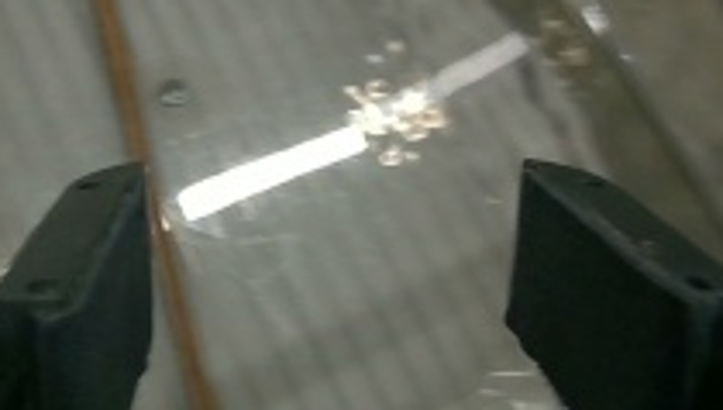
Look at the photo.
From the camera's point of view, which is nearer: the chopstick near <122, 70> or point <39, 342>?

Point <39, 342>

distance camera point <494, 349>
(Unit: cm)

Around 21.9 centimeters

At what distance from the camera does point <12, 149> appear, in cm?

Around 20.0 centimeters

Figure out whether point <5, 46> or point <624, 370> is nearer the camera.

Point <624, 370>

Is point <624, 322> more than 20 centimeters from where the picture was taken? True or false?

False

